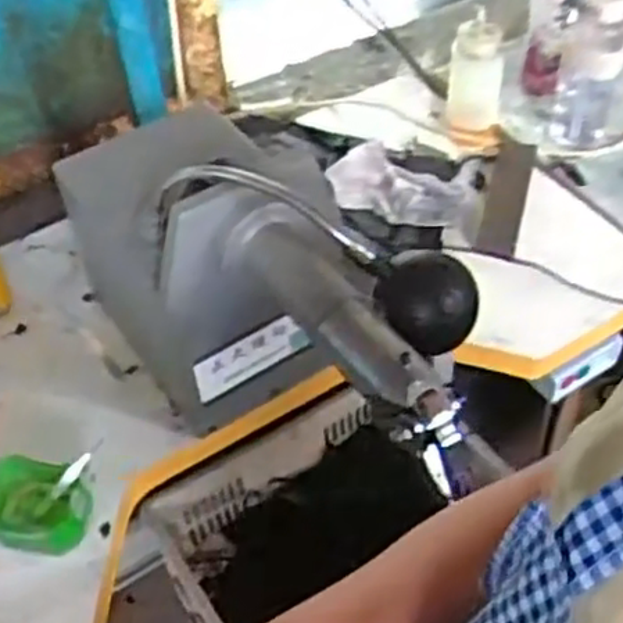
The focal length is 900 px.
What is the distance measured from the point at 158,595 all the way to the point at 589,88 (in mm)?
1200

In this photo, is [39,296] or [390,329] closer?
[390,329]

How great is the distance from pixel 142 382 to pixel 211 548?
0.634 metres

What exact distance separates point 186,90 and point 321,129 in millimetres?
229

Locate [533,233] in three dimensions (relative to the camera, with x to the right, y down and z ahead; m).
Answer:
(0.276, -0.096, 1.127)

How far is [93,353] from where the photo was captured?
3.599ft

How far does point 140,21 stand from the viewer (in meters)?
1.183

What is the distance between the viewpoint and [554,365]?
41.66 inches

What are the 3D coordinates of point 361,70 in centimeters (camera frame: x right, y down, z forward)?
(8.5, -41.3, 155.6)

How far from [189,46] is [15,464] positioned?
694 millimetres

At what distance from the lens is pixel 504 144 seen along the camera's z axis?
4.070 feet

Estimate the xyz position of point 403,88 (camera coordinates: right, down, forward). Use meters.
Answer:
(0.139, -0.338, 1.378)

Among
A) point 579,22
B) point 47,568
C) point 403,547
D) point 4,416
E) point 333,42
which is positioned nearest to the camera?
point 403,547

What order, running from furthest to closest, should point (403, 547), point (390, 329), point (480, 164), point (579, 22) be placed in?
point (480, 164)
point (579, 22)
point (390, 329)
point (403, 547)

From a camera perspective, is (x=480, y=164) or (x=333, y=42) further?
(x=333, y=42)

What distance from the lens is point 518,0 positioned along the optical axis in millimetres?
1592

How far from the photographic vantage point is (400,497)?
1699mm

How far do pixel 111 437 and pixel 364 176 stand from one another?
18.09 inches

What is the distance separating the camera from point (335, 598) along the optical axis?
512 mm

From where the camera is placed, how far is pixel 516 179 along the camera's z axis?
1.186 meters

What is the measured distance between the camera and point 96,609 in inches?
35.00

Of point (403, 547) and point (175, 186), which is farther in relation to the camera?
point (175, 186)

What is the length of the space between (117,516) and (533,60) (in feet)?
2.734
